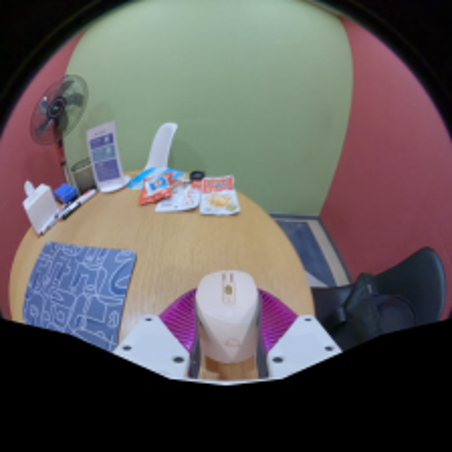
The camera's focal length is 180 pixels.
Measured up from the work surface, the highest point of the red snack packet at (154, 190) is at 3 cm.
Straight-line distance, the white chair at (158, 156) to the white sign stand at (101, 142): 49 cm.
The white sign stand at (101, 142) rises 18 cm from the work surface.
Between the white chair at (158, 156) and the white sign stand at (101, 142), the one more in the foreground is the white sign stand.
